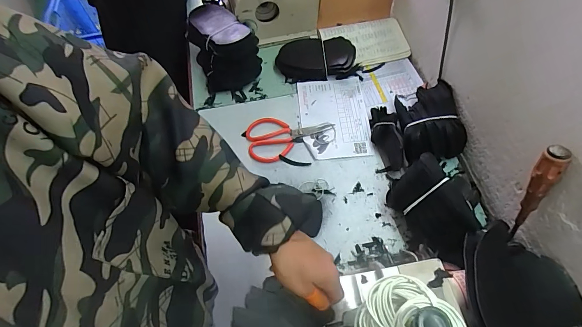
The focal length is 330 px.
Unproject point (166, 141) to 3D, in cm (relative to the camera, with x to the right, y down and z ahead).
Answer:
(-13.2, -2.4, 34.4)

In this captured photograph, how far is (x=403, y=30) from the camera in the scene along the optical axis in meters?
0.825

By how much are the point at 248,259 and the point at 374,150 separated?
1.099ft

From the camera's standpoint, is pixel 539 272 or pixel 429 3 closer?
pixel 539 272

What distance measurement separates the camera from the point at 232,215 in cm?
36.6

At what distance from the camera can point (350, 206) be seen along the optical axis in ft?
2.076

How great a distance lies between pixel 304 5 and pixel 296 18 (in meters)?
0.036

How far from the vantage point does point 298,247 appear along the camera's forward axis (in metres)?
0.367

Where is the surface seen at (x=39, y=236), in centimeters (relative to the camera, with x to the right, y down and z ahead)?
(-17.6, 5.1, 22.8)

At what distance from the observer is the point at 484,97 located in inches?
23.11

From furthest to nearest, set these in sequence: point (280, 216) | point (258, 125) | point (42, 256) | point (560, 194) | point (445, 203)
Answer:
1. point (258, 125)
2. point (445, 203)
3. point (560, 194)
4. point (280, 216)
5. point (42, 256)

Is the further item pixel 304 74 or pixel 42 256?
pixel 304 74

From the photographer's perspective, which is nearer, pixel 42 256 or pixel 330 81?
pixel 42 256

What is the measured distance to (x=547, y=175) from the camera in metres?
0.432

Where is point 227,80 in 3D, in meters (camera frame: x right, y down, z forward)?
(-0.153, -0.201, 0.790)

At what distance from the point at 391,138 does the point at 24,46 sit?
22.96 inches

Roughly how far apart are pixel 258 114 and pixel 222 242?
0.288m

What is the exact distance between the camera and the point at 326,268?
38.3 cm

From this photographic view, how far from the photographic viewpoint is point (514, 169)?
53.0cm

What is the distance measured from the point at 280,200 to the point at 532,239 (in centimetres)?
43.9

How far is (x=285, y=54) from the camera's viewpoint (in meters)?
0.787

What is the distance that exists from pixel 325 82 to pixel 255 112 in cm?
18.2

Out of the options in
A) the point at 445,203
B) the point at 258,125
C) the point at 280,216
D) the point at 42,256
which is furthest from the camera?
the point at 258,125
